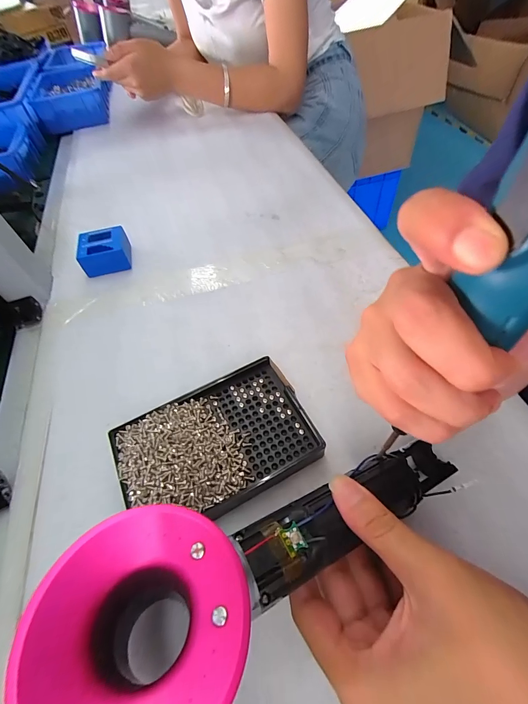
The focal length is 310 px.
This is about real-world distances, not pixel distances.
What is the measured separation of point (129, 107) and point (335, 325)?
66.9 centimetres

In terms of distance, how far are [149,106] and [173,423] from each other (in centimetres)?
69.6

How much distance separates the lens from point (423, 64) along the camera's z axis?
0.918 metres

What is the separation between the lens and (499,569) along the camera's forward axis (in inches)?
7.90

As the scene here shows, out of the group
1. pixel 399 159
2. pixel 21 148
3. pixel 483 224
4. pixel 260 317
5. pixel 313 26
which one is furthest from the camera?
pixel 399 159

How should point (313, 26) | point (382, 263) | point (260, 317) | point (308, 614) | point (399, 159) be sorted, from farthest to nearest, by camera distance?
point (399, 159) → point (313, 26) → point (382, 263) → point (260, 317) → point (308, 614)

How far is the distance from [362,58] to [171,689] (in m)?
1.234

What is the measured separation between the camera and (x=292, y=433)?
0.237 meters

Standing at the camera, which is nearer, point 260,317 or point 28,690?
point 28,690

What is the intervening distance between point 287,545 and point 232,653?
2.10 inches

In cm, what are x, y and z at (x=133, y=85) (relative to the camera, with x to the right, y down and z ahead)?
(-22.9, -46.7, 54.6)

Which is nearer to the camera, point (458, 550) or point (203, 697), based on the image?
point (203, 697)

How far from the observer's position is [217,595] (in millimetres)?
121

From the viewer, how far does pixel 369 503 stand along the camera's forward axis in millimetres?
161

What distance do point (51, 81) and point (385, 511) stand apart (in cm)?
98.3

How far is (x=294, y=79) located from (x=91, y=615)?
2.649ft

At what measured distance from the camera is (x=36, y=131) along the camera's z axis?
58.8 cm

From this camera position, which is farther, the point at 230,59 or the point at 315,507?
the point at 230,59

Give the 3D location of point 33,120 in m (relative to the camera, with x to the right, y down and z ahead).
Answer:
(-0.434, -0.435, 0.588)

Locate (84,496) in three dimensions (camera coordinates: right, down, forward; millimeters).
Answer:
(-135, 109, 235)

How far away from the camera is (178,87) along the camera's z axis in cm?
57.7

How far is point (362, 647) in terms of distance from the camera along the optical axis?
13.4 centimetres

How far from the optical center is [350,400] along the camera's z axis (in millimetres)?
260
